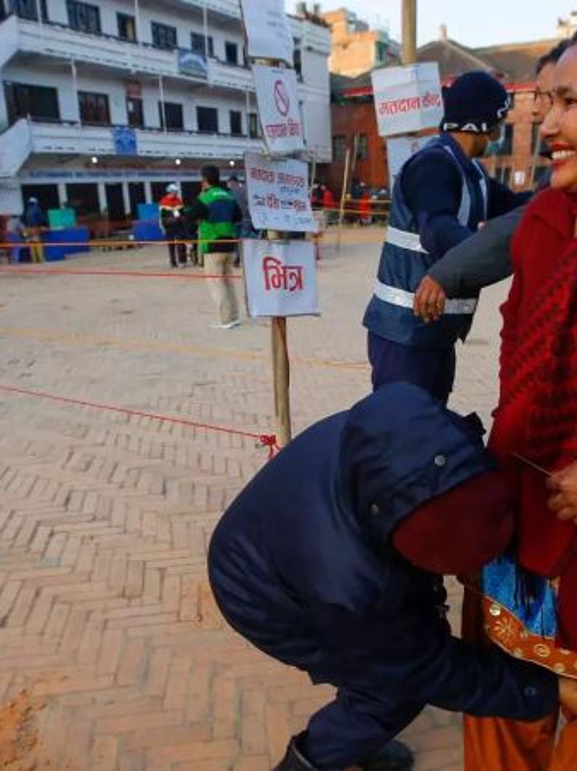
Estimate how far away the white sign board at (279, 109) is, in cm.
286.1
